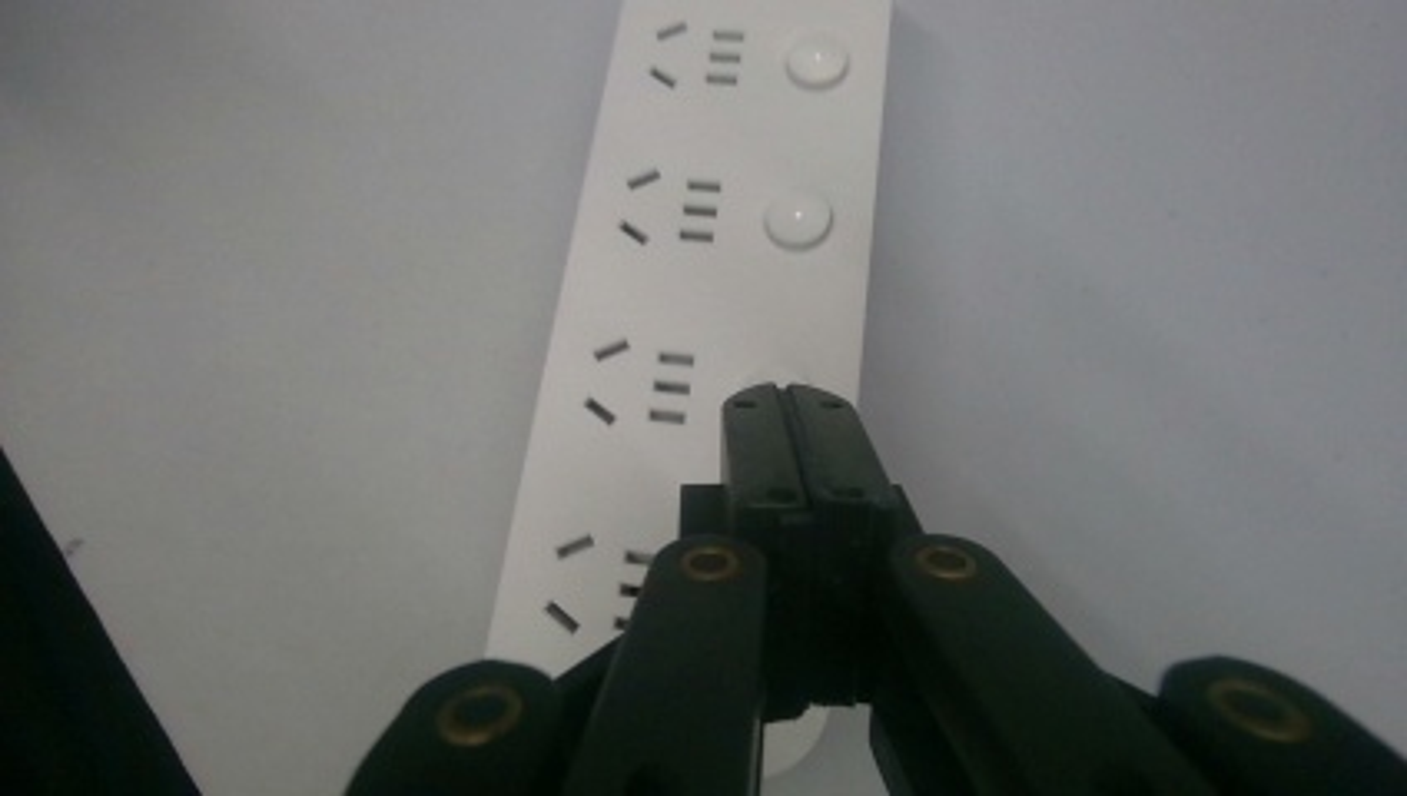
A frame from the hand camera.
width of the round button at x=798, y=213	1.4 centimetres
